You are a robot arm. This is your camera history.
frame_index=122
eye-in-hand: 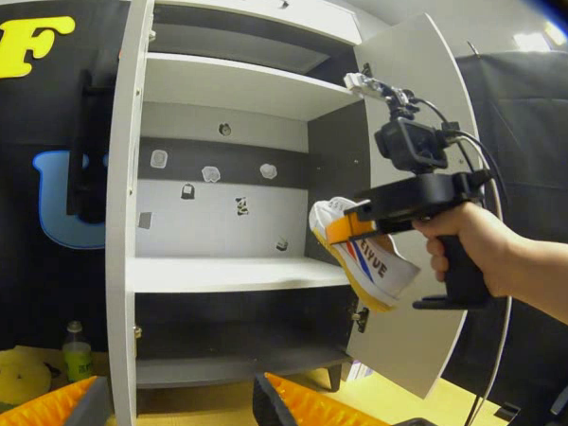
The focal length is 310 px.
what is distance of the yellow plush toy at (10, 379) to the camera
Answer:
11.2 inches
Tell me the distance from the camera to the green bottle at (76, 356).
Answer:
15.9 inches
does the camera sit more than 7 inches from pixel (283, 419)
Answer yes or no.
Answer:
no
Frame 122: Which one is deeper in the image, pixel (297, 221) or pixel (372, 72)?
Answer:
pixel (297, 221)
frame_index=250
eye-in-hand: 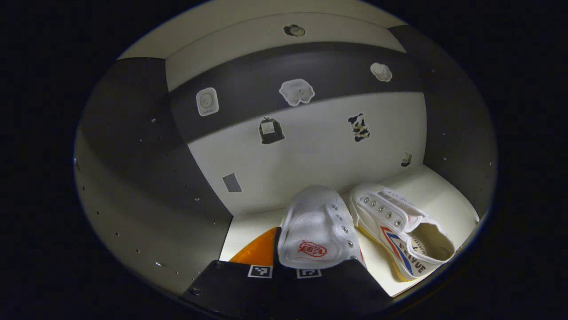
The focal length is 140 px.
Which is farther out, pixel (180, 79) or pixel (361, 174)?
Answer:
pixel (361, 174)
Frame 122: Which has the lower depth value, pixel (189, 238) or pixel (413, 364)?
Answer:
pixel (413, 364)
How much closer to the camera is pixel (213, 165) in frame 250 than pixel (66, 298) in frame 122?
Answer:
16.7 inches
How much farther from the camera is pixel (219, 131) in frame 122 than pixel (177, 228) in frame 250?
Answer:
24.6 inches
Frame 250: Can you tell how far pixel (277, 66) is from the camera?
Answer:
6.0 inches
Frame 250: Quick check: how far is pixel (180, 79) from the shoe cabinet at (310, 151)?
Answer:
10.0 inches
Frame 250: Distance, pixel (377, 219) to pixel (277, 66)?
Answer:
10.4 inches
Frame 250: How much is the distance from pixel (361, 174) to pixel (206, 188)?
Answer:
11.3 inches
